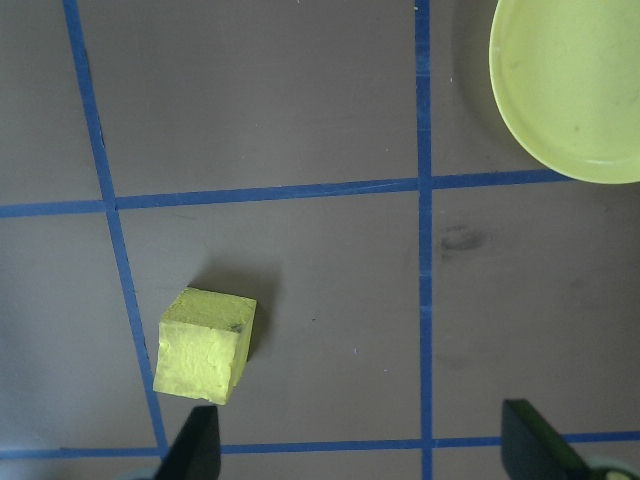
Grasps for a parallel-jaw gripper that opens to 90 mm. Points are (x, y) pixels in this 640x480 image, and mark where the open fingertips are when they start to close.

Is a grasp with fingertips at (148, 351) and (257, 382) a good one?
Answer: Yes

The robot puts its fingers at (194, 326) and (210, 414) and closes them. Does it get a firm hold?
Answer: No

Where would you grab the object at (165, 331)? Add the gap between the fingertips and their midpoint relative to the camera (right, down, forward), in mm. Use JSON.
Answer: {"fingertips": [[150, 328], [264, 354]], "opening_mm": 90, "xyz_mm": [-90, 79, 357]}

